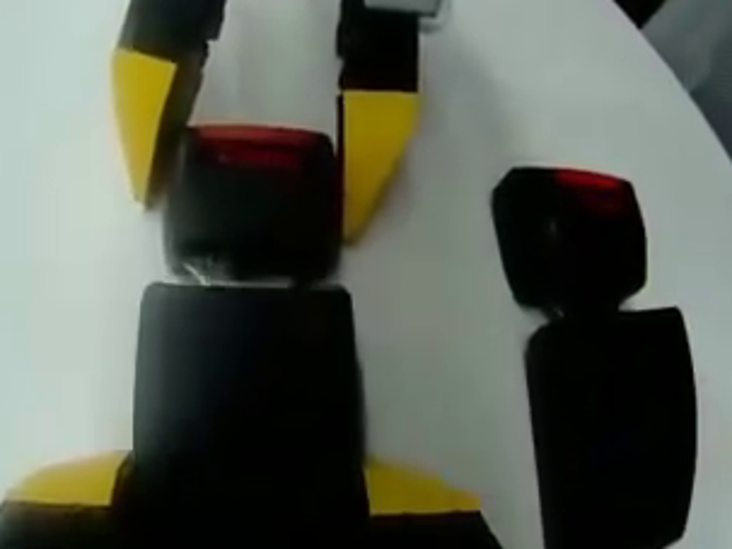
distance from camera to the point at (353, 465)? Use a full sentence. The point at (353, 465) appears at a camera distance of 104 millimeters.
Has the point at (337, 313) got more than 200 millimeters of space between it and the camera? No.
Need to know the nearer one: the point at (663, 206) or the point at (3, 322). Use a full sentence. Of the point at (663, 206) and the point at (3, 322), the lower depth value goes to the point at (3, 322).
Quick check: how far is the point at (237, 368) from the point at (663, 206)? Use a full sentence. The straight-line distance between the point at (237, 368) and the point at (663, 206) is 209 millimeters.
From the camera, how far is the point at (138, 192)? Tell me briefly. The point at (138, 192) sits 149 millimeters from the camera.
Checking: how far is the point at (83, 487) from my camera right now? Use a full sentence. In this image, the depth of the point at (83, 487) is roughly 85 millimeters.
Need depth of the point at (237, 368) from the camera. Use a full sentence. The estimated depth of the point at (237, 368) from the camera is 112 millimeters.
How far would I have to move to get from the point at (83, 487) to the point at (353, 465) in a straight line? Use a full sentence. Going straight from the point at (83, 487) to the point at (353, 465) covers 56 millimeters.
